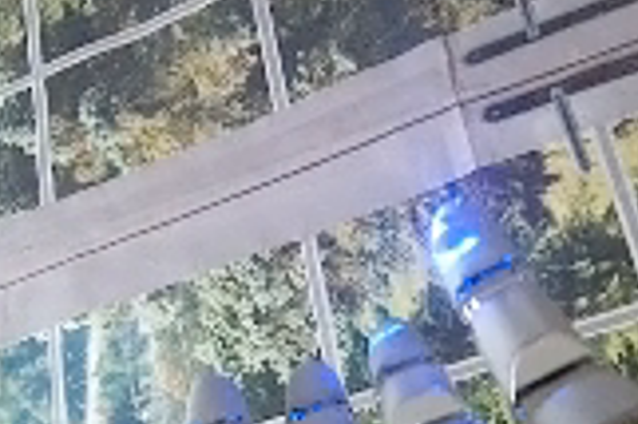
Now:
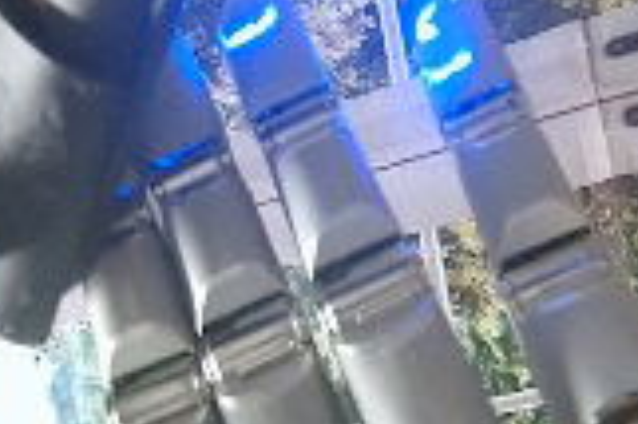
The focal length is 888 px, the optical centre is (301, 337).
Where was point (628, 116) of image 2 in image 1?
[487, 115]
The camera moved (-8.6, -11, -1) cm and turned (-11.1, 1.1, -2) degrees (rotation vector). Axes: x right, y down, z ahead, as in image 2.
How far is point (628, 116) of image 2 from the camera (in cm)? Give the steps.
Match in image 1: (487, 115)
Lens distortion: small, but non-square pixels can throw off triangulation
Estimated depth ≈ 54.7 cm
